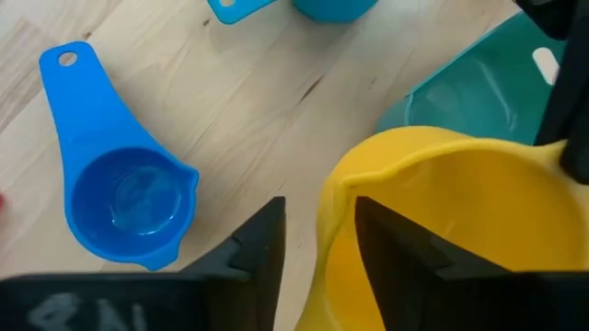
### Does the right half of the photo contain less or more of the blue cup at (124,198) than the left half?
less

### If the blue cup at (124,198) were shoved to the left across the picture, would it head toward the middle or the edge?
the edge

